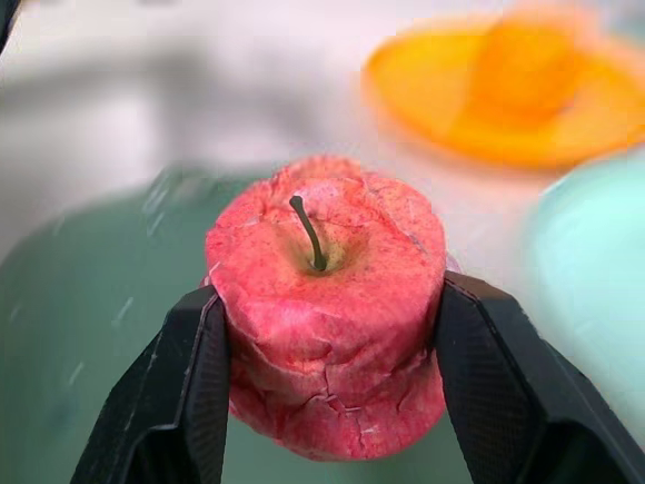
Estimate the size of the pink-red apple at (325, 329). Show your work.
Actual size: about 7.1 cm
Edges: (325, 157), (325, 460)
Apparent size = 460 - 157 = 303 px
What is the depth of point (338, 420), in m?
0.089
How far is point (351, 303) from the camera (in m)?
0.080
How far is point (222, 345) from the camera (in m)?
0.084
